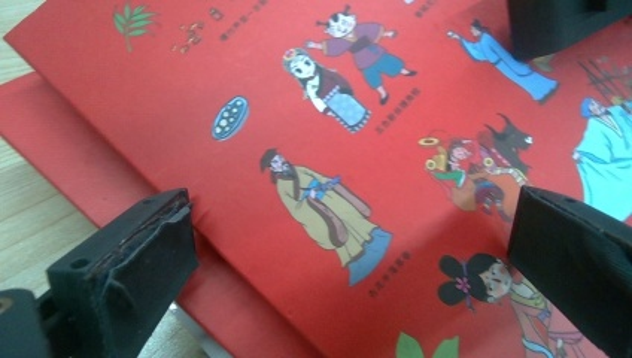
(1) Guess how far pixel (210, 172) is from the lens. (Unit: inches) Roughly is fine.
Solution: Maybe 4 in.
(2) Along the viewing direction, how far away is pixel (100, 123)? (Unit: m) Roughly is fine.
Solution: 0.10 m.
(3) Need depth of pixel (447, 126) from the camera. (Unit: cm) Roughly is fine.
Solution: The camera is 10 cm from pixel (447, 126).
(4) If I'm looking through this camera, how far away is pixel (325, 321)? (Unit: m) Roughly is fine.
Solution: About 0.08 m.
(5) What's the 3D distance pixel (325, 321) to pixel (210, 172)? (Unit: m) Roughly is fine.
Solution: Roughly 0.05 m.
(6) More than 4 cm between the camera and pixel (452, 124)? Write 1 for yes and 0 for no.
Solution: 1
